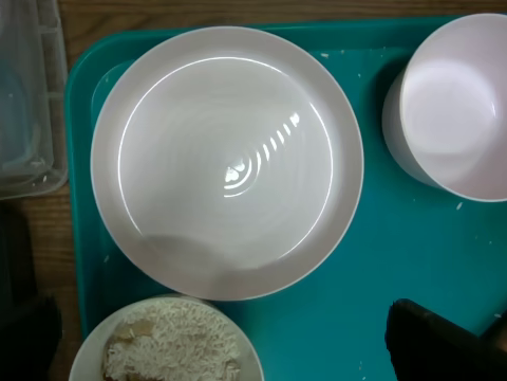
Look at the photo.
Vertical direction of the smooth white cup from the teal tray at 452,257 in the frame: up
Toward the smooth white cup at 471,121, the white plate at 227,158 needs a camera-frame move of 186 millimetres to the right, 29 millimetres up and 8 millimetres forward.
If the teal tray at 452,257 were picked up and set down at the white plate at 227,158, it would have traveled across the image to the left.
